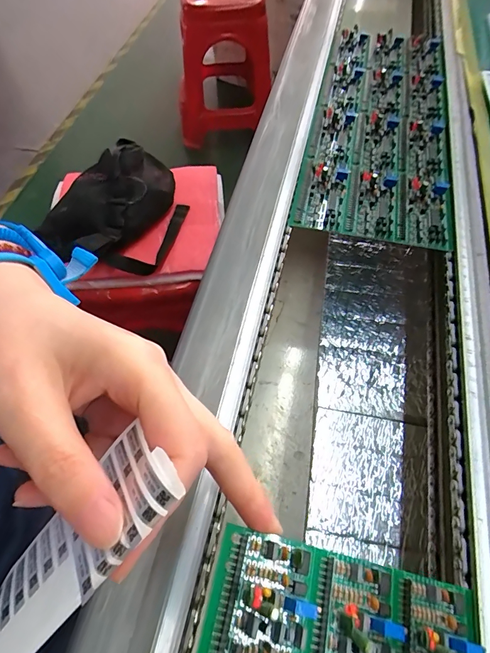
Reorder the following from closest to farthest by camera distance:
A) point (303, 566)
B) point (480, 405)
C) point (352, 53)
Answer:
point (303, 566)
point (480, 405)
point (352, 53)

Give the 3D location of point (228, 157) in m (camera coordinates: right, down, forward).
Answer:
(-0.061, -0.643, 1.421)

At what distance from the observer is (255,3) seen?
50.79 inches

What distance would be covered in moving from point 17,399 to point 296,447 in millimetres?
243

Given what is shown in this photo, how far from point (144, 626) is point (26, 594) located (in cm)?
6.7

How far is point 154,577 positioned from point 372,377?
0.239 m

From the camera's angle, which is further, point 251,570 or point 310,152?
point 310,152

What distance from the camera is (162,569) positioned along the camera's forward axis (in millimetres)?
174

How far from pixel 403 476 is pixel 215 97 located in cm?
222.4

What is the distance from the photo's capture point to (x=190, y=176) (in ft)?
2.318

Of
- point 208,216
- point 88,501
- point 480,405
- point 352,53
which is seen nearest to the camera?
point 88,501

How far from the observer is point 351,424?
0.316 meters

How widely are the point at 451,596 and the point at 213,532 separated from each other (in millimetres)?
113

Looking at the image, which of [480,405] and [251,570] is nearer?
[251,570]

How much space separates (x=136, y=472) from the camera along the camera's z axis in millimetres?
121

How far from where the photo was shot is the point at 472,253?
0.272 m

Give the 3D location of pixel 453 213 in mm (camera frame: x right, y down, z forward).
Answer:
(168, -91, 301)

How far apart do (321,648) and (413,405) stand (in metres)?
0.217

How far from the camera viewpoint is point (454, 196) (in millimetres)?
306

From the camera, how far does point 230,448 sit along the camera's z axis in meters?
0.153

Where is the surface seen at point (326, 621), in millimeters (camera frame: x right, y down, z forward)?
(34, 122, 155)

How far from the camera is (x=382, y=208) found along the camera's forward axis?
11.96 inches

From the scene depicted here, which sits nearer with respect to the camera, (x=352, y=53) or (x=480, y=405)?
(x=480, y=405)
